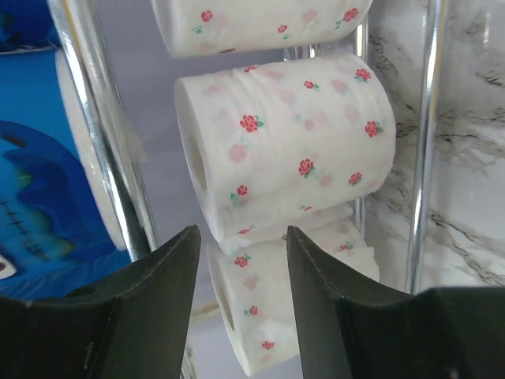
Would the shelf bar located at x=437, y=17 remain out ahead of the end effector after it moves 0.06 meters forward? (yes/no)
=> yes
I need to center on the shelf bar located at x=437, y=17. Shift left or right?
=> right
